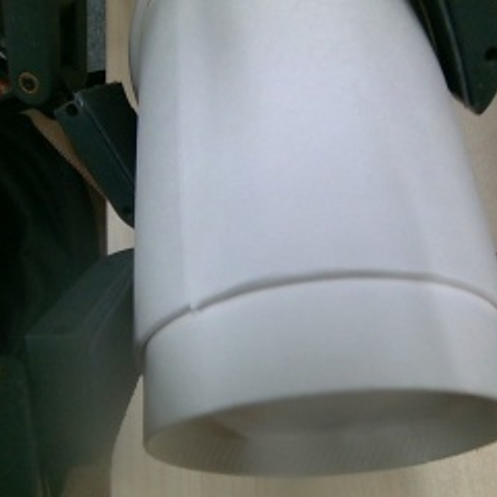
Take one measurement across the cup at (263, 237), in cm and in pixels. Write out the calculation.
Real size: about 5.4 cm
Edge pixels: (138, 239), (490, 234)
Size in pixels = sqrt((490 - 138)^2 + (239 - 234)^2) = 352 px
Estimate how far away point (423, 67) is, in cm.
7.5
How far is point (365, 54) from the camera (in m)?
0.068
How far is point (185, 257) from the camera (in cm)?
5.9
